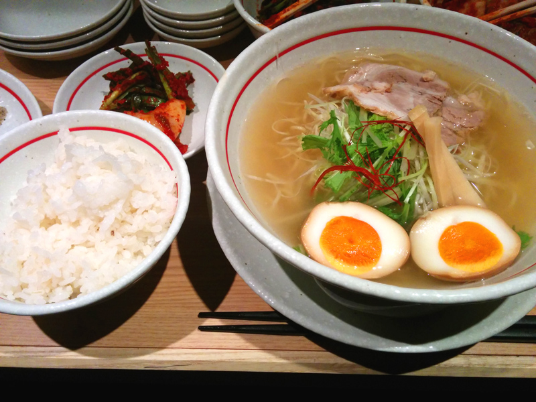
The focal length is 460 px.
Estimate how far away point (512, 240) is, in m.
0.22
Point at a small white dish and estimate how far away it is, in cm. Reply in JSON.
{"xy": [178, 60], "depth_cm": 37.8}
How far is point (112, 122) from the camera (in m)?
0.28
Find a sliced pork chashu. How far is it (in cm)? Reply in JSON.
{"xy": [408, 96], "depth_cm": 27.7}
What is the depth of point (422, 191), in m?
0.25
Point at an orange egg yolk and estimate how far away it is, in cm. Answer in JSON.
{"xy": [470, 247], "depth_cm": 22.4}
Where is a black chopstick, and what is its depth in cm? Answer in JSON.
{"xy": [255, 329], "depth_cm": 24.7}
